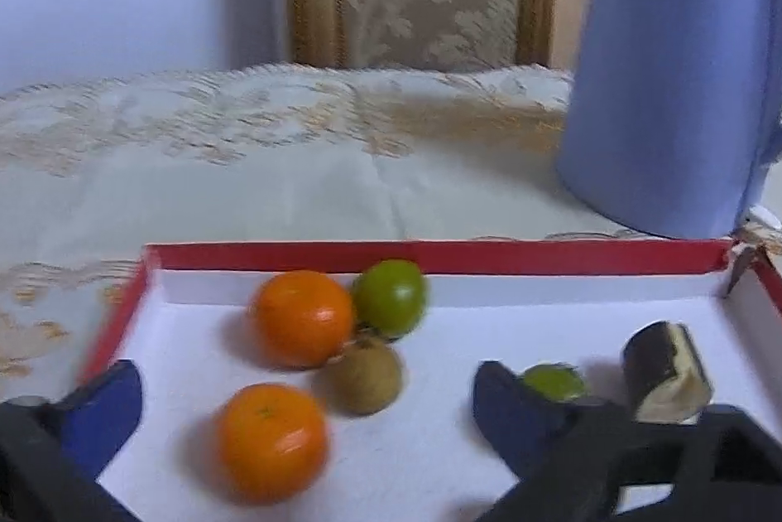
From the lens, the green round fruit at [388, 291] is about 0.267 meters away.
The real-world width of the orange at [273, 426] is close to 0.037 meters.
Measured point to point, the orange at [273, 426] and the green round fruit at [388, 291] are 0.090 meters apart.
